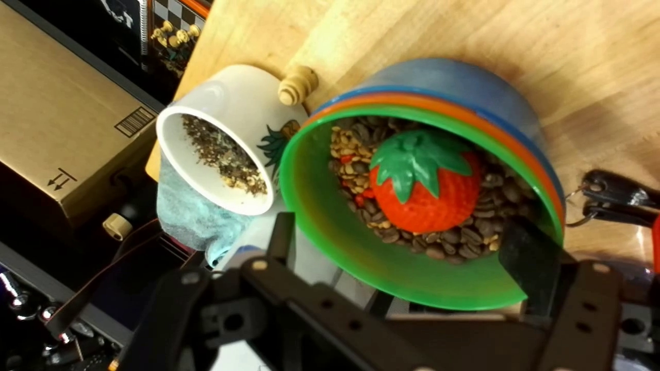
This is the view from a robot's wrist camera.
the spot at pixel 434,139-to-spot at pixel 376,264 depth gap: 7 cm
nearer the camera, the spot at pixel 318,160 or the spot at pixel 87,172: the spot at pixel 318,160
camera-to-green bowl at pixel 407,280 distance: 21 cm
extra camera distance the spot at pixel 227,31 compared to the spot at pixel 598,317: 13 cm
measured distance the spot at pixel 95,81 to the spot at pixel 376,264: 86 cm
